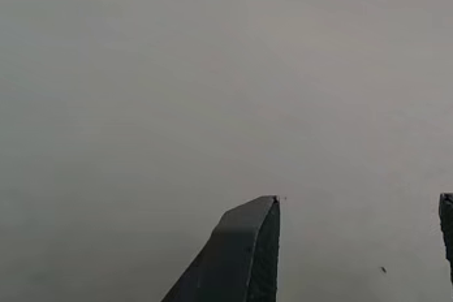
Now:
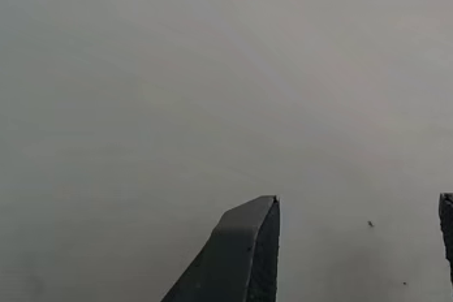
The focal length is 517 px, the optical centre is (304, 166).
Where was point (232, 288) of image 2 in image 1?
on the gripper
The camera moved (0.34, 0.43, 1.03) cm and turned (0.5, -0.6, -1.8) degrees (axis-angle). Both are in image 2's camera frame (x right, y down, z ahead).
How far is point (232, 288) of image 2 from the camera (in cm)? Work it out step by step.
Match in image 1: it moves with the camera, so can't triangulate
Depth by eye ≈ 6.9 cm
